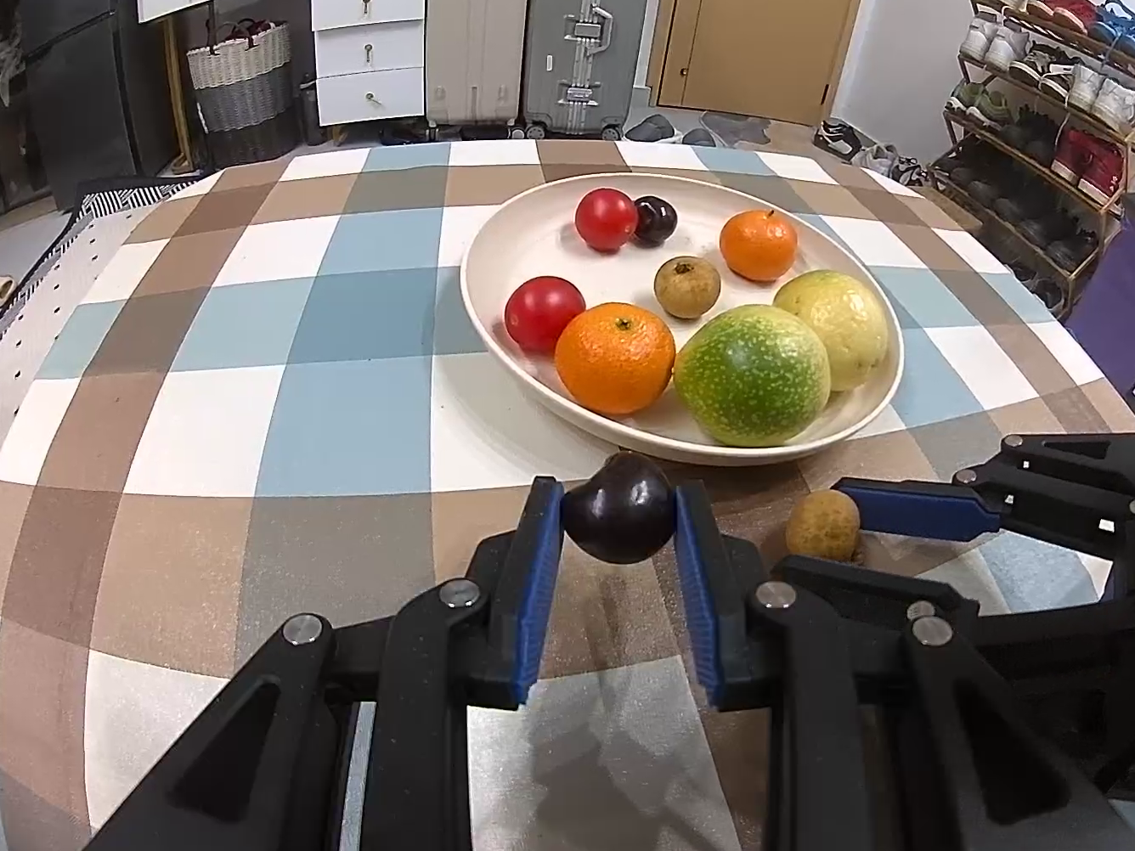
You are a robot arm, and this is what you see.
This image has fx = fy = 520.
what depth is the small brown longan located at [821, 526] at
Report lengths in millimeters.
about 179mm
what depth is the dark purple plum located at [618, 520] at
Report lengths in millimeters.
about 112mm
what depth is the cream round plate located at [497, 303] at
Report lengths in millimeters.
about 271mm
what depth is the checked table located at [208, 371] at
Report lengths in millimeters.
about 221mm
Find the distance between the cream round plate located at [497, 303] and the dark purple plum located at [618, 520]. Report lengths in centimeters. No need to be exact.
about 18cm
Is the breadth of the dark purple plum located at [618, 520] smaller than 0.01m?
nope
